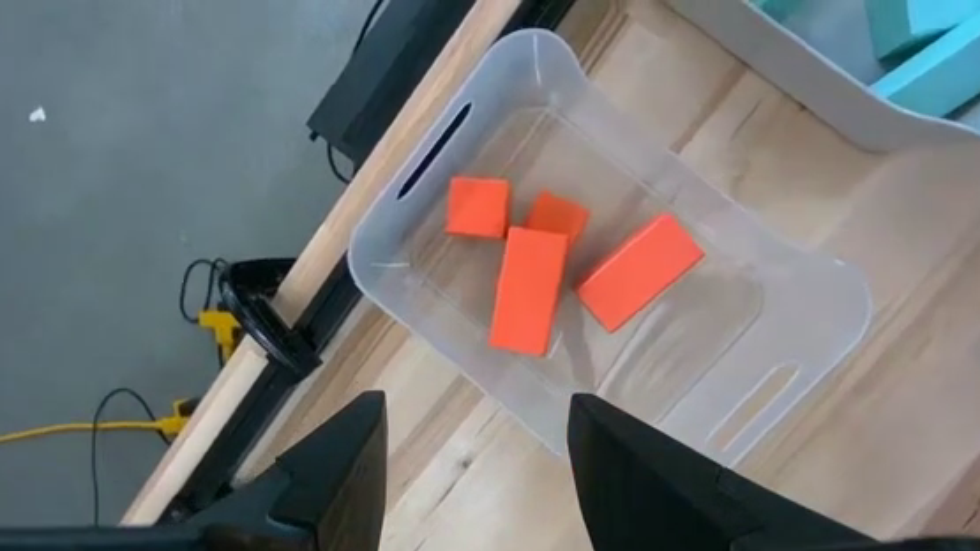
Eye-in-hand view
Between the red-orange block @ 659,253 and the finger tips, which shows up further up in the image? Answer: The red-orange block @ 659,253
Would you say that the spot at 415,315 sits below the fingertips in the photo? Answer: No
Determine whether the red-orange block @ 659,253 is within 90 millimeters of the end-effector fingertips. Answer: No
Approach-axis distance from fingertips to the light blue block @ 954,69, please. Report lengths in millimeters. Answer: 179 millimeters
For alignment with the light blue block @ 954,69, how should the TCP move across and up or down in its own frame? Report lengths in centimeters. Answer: 21.6 centimeters right; 7.5 centimeters up
